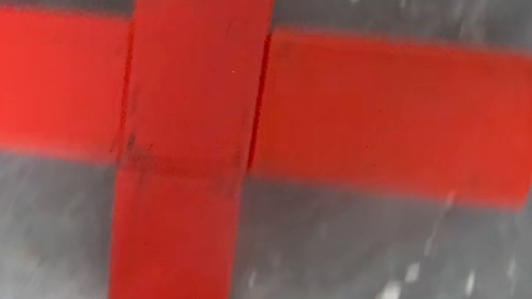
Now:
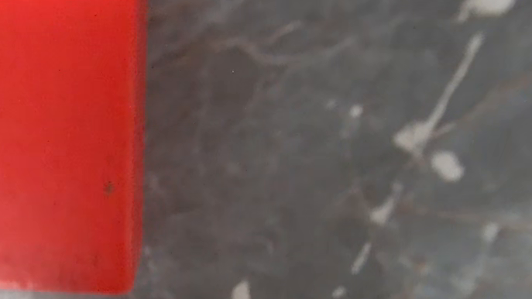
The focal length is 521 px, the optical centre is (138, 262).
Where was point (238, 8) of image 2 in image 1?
[267, 294]
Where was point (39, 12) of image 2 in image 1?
out of view
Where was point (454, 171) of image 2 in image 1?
out of view
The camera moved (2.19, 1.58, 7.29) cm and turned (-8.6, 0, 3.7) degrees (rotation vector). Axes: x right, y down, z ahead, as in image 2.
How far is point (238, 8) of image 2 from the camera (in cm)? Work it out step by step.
Match in image 1: (267, 294)
Lens distortion: small, but non-square pixels can throw off triangulation
Depth by eye: about 6.8 cm
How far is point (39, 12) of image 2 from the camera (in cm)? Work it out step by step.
Match in image 1: out of view, so can't triangulate
Depth by eye: about 5.8 cm
